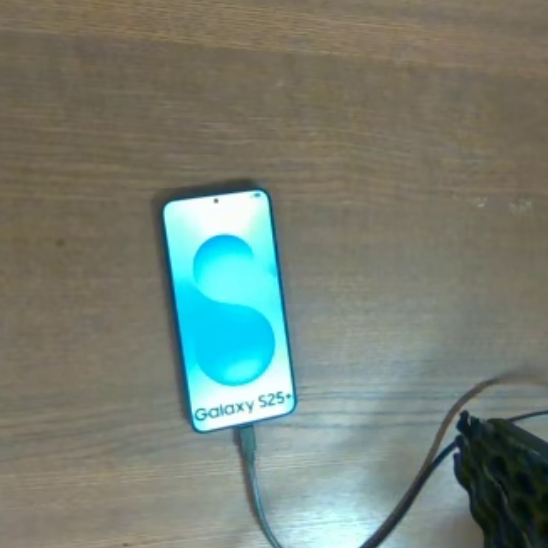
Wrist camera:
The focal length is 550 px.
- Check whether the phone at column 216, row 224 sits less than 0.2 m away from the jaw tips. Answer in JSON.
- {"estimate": false}
